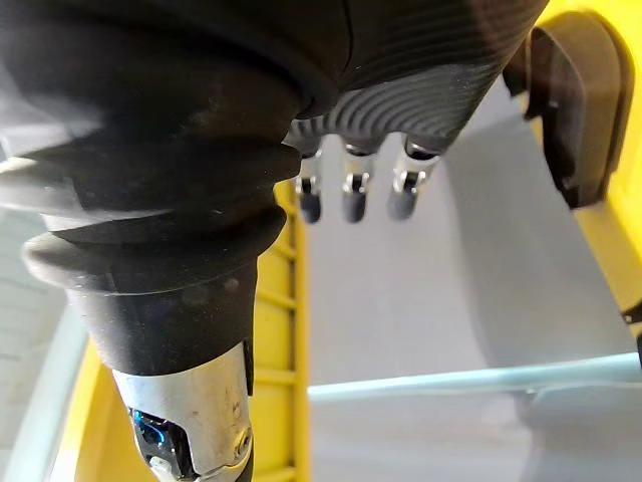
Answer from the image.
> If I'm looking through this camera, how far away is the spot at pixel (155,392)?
74 millimetres, roughly.
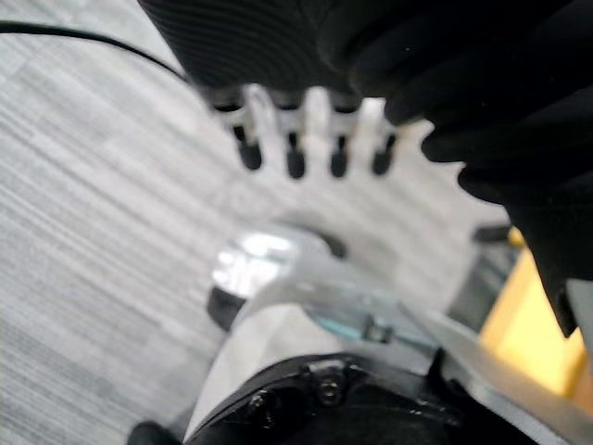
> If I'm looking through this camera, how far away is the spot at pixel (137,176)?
474 millimetres, roughly.
